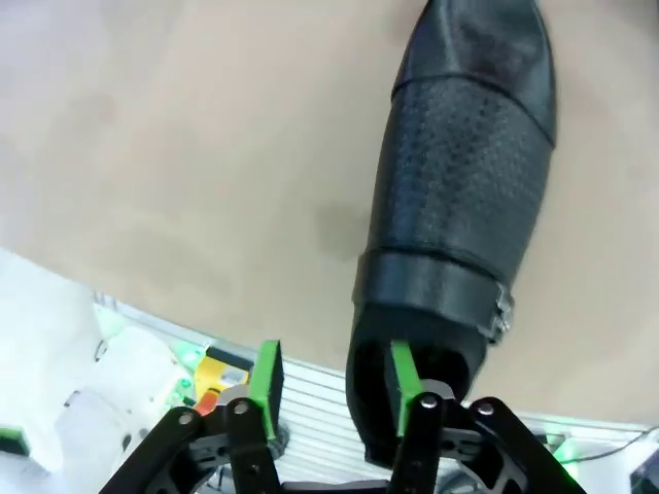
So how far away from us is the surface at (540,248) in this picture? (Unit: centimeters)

About 20.8 centimeters

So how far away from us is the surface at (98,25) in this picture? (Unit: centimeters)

About 19.9 centimeters

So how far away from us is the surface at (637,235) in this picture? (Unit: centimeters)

About 18.2 centimeters

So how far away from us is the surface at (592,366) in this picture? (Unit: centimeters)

About 23.9 centimeters

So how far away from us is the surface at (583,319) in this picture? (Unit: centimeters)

About 22.2 centimeters

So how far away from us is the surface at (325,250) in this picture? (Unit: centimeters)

About 24.8 centimeters

